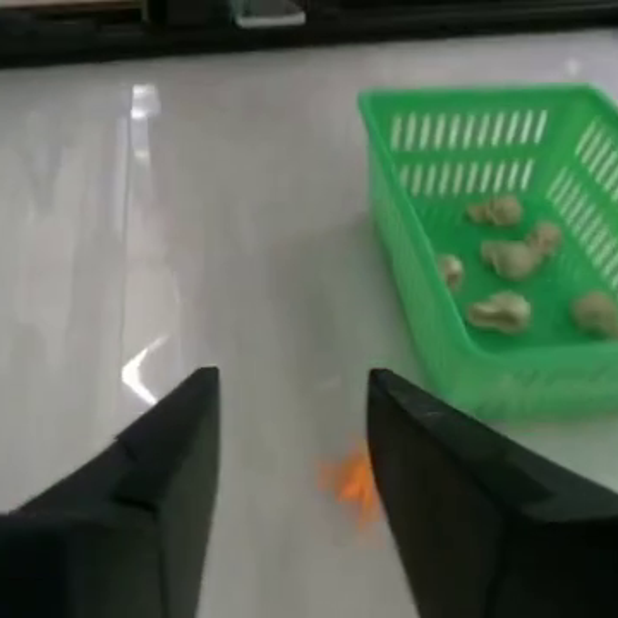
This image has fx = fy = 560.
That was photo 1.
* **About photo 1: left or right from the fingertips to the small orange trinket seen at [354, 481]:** right
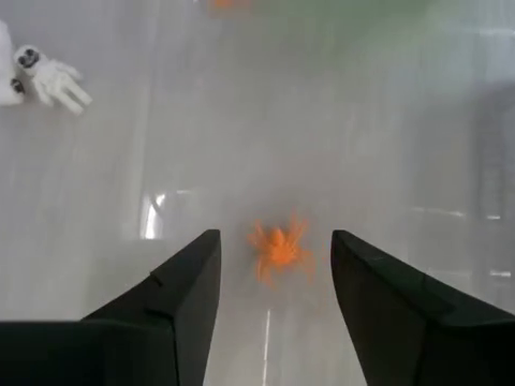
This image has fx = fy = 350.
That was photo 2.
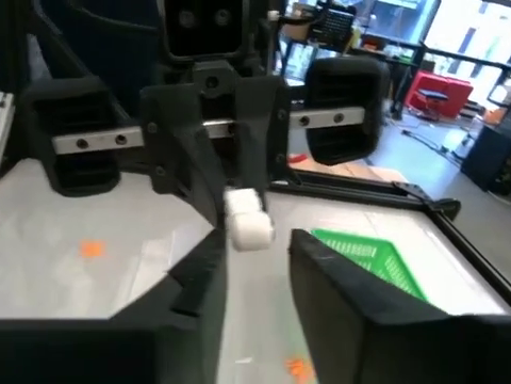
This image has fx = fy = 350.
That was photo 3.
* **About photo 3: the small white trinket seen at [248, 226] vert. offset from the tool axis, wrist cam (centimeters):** up by 0.2
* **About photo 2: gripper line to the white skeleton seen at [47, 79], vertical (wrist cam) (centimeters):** up by 4.8
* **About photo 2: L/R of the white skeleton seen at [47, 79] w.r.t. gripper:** left
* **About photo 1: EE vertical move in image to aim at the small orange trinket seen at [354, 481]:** down
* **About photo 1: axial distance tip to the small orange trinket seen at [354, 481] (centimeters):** 6.2
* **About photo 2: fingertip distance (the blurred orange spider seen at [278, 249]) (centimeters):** 5.0
